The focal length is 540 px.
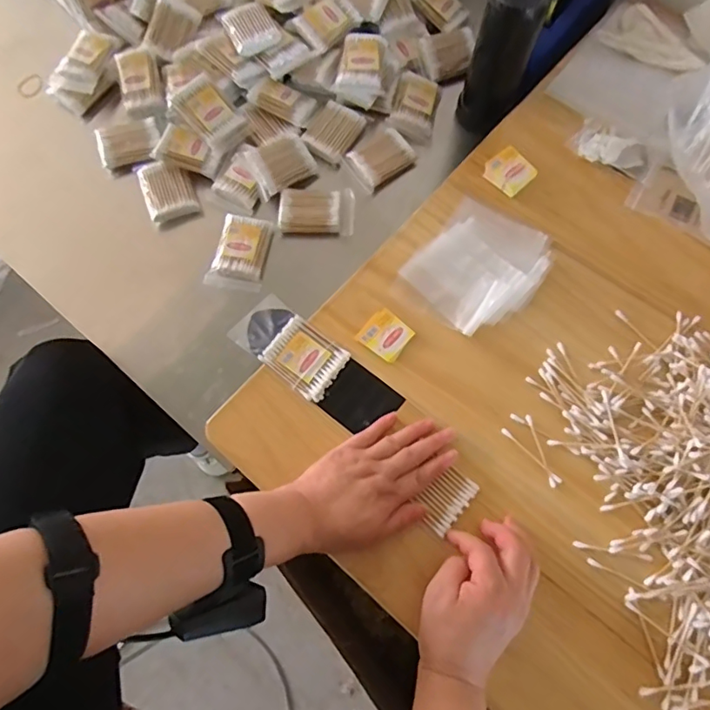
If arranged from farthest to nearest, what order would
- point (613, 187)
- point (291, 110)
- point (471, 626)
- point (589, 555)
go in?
point (291, 110), point (613, 187), point (589, 555), point (471, 626)

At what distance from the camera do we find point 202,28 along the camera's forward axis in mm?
714

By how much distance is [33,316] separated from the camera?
3.583 feet

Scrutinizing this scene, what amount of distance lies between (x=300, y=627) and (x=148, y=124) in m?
0.817

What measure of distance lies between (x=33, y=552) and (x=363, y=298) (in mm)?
379

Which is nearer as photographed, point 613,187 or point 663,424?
point 663,424

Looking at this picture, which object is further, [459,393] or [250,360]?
[250,360]

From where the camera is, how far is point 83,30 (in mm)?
712

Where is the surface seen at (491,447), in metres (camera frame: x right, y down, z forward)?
(0.133, 0.090, 0.522)

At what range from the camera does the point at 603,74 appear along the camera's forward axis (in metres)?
0.647

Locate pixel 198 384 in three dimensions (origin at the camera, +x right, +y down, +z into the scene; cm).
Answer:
(-17.7, 3.3, 60.8)

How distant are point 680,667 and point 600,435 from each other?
204 mm

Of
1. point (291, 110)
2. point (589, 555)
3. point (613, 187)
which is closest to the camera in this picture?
point (589, 555)

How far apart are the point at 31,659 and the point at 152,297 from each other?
43.4cm

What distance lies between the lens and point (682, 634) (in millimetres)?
468

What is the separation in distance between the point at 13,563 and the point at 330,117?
597mm

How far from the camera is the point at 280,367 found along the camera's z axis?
54.3 cm

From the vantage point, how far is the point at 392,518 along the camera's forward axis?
1.586 ft

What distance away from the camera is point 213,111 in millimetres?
663

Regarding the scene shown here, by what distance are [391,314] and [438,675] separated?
0.326 m

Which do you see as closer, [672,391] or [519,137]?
[672,391]

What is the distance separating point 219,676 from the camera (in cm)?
90.3

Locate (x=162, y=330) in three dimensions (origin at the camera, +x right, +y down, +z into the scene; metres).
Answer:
(-0.224, -0.029, 0.624)
